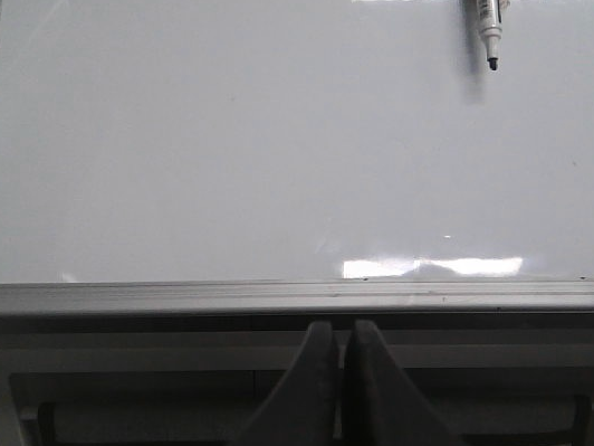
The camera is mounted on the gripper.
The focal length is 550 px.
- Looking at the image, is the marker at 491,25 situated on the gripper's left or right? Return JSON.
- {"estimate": "right"}
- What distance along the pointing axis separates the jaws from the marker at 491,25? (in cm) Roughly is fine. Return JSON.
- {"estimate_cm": 27}
